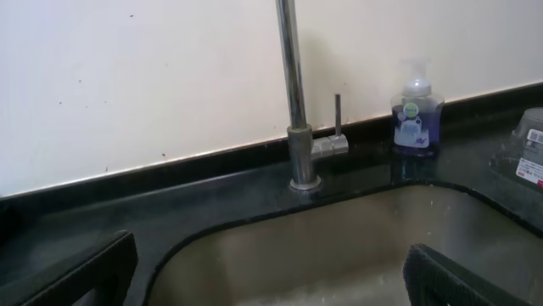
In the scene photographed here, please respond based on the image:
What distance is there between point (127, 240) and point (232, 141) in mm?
422

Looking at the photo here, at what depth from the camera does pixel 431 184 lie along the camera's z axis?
0.424 metres

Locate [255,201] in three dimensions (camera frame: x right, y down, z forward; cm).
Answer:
(-2.2, 6.9, 42.9)

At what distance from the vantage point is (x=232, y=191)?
0.463 m

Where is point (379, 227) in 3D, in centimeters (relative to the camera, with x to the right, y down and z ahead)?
(17.5, 11.4, 44.4)

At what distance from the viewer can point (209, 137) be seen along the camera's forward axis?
0.502 m

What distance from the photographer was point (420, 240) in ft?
1.451

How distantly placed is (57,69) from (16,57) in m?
0.051

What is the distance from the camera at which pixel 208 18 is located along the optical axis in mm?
430

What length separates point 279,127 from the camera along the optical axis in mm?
520

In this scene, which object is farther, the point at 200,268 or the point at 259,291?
the point at 259,291

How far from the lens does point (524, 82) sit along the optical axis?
1.987 ft

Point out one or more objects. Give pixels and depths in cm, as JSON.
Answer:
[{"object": "steel sink", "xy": [339, 247], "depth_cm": 44.2}, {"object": "tall faucet", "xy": [293, 102], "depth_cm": 40.3}, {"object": "soap bottle", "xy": [416, 115], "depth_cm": 48.6}]

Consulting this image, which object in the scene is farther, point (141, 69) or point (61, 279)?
point (141, 69)

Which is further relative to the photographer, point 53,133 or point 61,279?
point 53,133

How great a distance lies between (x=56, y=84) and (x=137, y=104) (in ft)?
0.381

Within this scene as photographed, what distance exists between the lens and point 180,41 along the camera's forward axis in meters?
0.434

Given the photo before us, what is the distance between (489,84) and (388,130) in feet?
0.827
